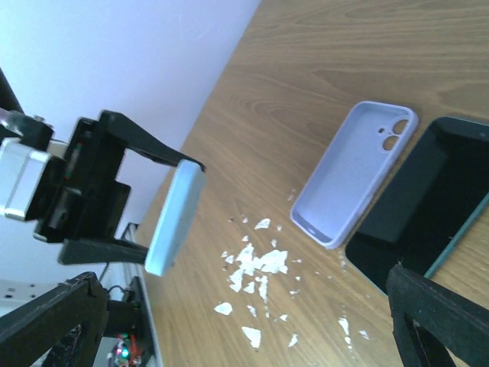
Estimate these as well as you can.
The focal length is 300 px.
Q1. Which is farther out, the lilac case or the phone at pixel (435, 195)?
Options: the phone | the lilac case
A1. the lilac case

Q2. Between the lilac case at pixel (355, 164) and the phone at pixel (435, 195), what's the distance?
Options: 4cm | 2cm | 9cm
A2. 9cm

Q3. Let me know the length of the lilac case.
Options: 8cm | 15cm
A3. 15cm

